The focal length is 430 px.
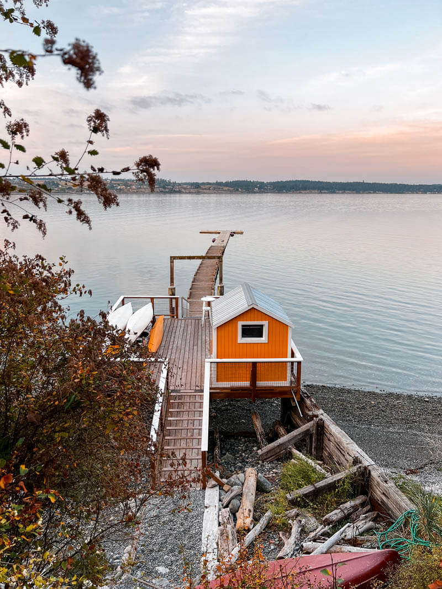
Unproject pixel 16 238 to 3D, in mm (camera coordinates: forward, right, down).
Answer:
(61531, -29484, -8059)

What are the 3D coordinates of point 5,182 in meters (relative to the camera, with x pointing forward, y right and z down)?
(2.70, -1.36, -0.71)

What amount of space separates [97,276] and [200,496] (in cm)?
3522

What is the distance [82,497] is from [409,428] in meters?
14.7

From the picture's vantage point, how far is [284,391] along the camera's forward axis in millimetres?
12008

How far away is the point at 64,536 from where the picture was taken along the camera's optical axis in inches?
161

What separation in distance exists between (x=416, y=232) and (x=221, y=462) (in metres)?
78.1

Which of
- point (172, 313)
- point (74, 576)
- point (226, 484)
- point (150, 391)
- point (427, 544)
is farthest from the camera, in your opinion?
point (172, 313)

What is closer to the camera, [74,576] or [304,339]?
[74,576]

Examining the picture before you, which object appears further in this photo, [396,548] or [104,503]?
[396,548]

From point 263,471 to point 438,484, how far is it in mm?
4560

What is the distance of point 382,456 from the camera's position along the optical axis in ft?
43.7

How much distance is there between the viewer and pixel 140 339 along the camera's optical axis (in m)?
14.5

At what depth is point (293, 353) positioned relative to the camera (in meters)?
12.5

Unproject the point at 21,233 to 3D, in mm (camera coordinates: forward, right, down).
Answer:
(67625, -31702, -9647)

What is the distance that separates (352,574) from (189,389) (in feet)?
23.0

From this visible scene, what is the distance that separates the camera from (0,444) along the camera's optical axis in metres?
3.92

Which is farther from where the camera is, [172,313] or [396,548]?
[172,313]

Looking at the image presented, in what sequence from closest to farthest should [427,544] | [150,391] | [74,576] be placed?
[74,576] → [150,391] → [427,544]

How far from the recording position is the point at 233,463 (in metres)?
11.2

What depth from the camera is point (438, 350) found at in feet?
82.4

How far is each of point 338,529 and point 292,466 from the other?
6.74 ft

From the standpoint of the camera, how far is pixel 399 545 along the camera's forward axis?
21.3ft
